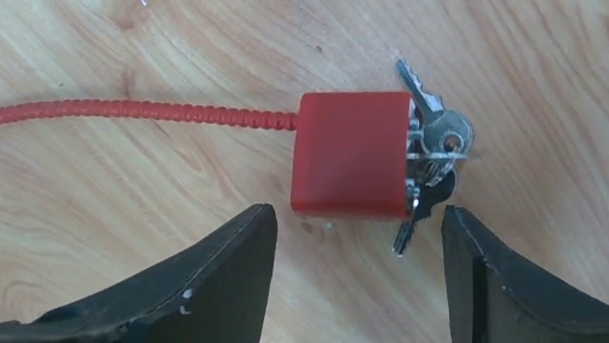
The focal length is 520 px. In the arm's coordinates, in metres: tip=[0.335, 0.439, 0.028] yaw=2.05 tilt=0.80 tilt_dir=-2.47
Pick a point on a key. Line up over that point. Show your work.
Key: pixel (436, 193)
Going straight down, the gripper lands at: (351, 219)
Offset right in the image ≈ 0.023 m
Offset up in the image ≈ 0.007 m
Image right, in the arm's axes = (cos(yaw), sin(yaw)) = (cos(2.05), sin(2.05)) = (-0.461, 0.887)
Image up, in the arm's axes = (-sin(yaw), cos(yaw)) = (-0.887, -0.461)
Move = offset right * image right + offset up * image up = 0.023 * (-0.461, 0.887) + 0.007 * (-0.887, -0.461) = (-0.017, 0.017) m
Target = tip + move = (0.335, 0.439) + (-0.017, 0.017) = (0.318, 0.456) m
Distance to move = sqrt((-0.017)^2 + 0.017^2) = 0.024 m
Already lined up (within 0.02 m)? 0.024 >= 0.02, so no
